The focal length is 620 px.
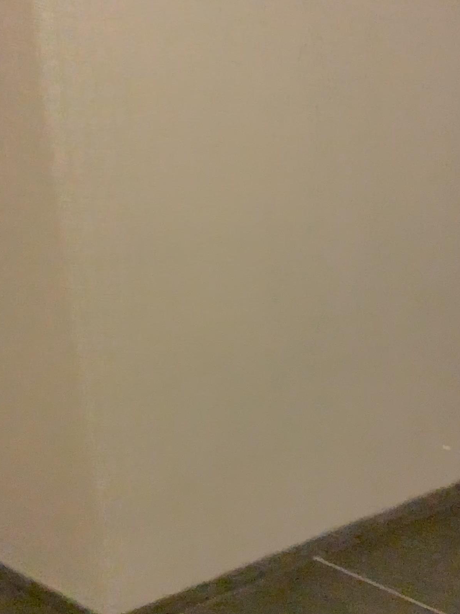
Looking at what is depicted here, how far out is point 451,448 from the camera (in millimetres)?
2036

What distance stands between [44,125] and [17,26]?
21cm

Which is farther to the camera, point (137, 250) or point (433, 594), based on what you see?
point (433, 594)

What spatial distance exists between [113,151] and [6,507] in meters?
1.03

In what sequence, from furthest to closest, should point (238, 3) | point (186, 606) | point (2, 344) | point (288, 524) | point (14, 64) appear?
point (288, 524)
point (186, 606)
point (2, 344)
point (238, 3)
point (14, 64)

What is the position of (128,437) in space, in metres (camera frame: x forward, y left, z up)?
(1.51, 0.25, -0.32)

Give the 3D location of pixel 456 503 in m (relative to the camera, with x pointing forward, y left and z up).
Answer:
(2.07, -0.75, -0.65)

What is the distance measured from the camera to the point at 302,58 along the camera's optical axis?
59.1 inches

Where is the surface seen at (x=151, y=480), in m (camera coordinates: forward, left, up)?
(1.56, 0.20, -0.44)

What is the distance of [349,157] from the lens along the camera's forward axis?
1.64 m

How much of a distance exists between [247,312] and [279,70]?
0.59m

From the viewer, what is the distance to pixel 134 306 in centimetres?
143

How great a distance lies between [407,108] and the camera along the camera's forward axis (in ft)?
5.54

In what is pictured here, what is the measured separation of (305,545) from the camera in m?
1.88

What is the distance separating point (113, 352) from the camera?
144 cm

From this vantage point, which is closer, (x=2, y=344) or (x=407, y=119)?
(x=2, y=344)

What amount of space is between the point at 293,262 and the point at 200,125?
0.43 m

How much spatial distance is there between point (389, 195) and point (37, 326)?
101 cm

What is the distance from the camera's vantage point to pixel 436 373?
1938 mm

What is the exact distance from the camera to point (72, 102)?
4.20ft

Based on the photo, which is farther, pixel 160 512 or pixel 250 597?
pixel 250 597

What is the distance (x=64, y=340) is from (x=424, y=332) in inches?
42.6

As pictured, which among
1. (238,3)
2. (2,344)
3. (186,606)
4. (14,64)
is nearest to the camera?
(14,64)
